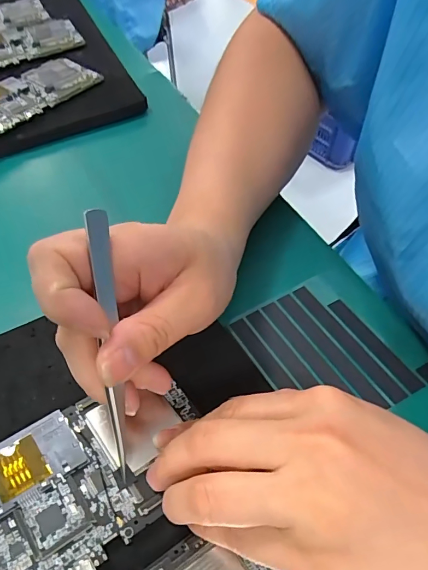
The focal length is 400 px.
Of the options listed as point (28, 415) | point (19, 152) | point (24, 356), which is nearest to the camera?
point (28, 415)

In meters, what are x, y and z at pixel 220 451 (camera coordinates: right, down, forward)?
(0.002, 0.065, 0.149)

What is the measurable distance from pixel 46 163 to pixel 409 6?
286 millimetres

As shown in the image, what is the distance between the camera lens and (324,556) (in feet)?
0.423

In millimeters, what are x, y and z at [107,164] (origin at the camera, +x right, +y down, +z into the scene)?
(-104, -113, 394)

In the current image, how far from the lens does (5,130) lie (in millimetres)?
359

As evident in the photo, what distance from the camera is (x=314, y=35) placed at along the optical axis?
1.016 ft

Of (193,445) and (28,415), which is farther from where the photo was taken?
(28,415)

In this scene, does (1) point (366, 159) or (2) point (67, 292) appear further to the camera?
(1) point (366, 159)

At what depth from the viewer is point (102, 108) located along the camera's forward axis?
0.386 meters

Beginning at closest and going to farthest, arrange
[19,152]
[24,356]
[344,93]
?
[24,356] → [344,93] → [19,152]

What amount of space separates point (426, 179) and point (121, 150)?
0.266m

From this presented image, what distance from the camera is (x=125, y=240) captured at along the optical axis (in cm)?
16.8

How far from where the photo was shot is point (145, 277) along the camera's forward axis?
6.84 inches

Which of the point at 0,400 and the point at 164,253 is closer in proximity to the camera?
the point at 164,253

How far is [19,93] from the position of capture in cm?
39.1

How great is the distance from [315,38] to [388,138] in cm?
10.8

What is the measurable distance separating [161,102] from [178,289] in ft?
0.949

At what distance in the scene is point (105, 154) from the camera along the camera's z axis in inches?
15.37

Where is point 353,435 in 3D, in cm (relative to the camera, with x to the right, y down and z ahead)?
(4.8, 5.4, 14.2)

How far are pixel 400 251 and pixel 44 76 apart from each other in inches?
14.64

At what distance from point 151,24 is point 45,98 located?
2.600 ft

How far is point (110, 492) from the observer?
17.6 cm
